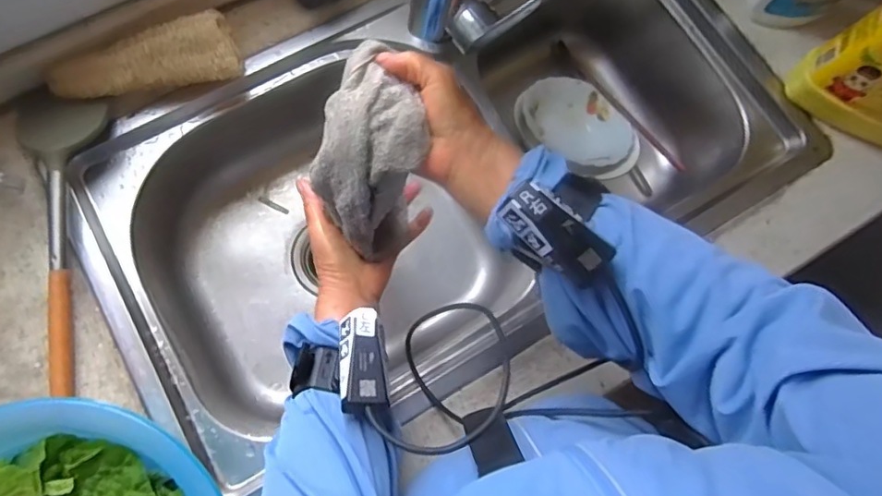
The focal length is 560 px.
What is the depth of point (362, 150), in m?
0.42
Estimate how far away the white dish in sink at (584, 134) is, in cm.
77.1
